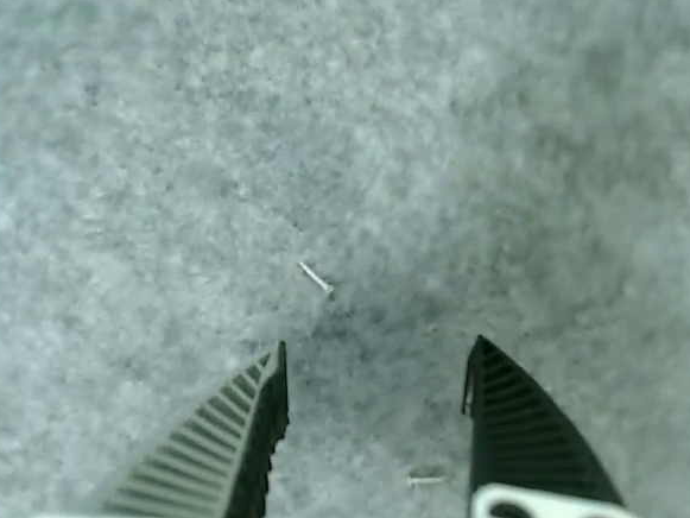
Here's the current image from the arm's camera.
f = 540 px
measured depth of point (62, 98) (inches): 5
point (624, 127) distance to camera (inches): 5
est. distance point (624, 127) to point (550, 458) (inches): 3
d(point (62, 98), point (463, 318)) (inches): 4
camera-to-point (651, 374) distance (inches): 6
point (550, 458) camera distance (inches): 3
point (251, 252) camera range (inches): 5
